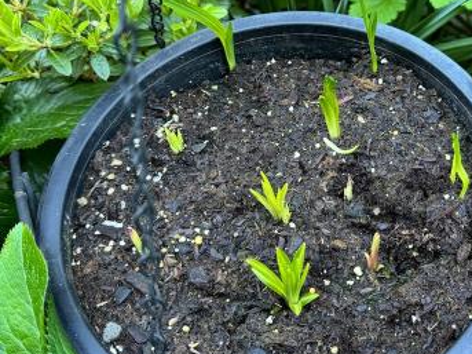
I'm wondering how far the hanging planter seen at column 216, row 223 is from the seedling sprout seen at column 286, row 277.
Answer: about 93mm
What's the as-the-crow-flies distance from pixel column 406, row 339 to pixel column 372, row 69?
Answer: about 218mm
Is pixel column 372, row 69 nearer the camera than the seedling sprout seen at column 286, row 277, or is it the reverse?
Answer: the seedling sprout seen at column 286, row 277
What's the depth of the hanging planter seen at column 216, row 223 in this frame?
Answer: about 833mm
Distance of pixel column 329, row 137 relative to pixel column 443, row 94?
Answer: about 90mm
How far from the camera would you say pixel column 443, row 94 is?
Answer: about 886mm
Pixel column 406, row 339 — depth?
Answer: about 782mm
Estimate how far from the lens pixel column 329, row 137 is.
Answer: about 876mm
